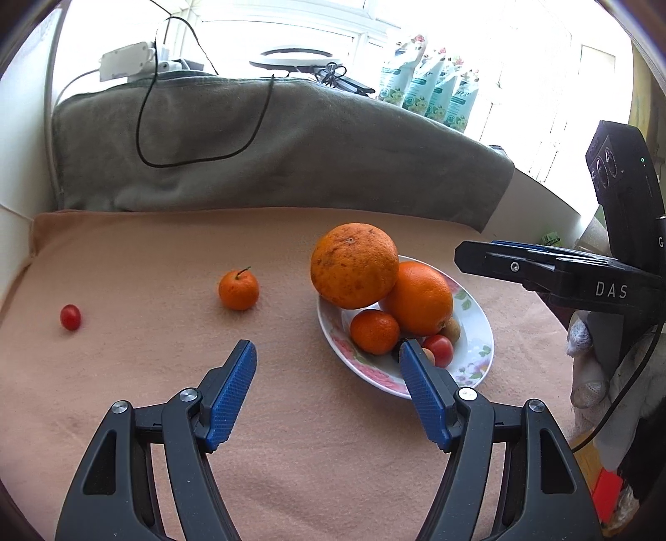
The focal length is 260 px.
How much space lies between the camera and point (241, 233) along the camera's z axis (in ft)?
1.004

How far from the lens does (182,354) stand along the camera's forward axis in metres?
0.175

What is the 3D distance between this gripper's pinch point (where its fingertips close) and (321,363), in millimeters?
79

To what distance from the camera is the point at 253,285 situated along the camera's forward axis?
0.219m

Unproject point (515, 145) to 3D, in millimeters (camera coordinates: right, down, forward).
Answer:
(1240, -874, 1195)

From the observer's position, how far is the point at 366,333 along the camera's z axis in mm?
194

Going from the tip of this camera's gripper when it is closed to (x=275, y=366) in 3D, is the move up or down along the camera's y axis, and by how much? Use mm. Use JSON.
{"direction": "down", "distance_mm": 36}

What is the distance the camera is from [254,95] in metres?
0.240

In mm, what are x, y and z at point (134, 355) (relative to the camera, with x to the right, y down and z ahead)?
(-159, 64, 158)

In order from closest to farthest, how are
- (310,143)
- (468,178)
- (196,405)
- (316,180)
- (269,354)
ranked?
(196,405) → (269,354) → (310,143) → (316,180) → (468,178)

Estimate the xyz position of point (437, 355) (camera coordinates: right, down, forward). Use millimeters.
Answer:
(91, 65, 193)

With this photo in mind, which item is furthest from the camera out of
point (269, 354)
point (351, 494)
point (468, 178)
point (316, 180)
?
point (468, 178)

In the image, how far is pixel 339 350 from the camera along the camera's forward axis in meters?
0.177

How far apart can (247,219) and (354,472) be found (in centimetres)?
31.1

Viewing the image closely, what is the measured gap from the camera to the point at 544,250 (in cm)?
9.6

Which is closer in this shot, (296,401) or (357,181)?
(296,401)

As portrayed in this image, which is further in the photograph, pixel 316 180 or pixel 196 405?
pixel 316 180

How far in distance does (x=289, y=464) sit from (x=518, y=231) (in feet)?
2.450

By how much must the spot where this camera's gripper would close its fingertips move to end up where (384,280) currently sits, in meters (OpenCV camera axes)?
(0.042, -0.032, 0.056)

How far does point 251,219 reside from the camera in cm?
32.9

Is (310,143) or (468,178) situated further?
(468,178)

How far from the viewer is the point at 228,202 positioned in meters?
0.310

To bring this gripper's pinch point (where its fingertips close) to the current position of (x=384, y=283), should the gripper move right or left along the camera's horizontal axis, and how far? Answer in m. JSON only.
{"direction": "right", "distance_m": 0.042}

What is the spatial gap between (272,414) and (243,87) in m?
0.336

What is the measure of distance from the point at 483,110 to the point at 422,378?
1.595 m

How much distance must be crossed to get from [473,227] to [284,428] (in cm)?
53.6

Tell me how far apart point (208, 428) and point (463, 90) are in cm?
73.0
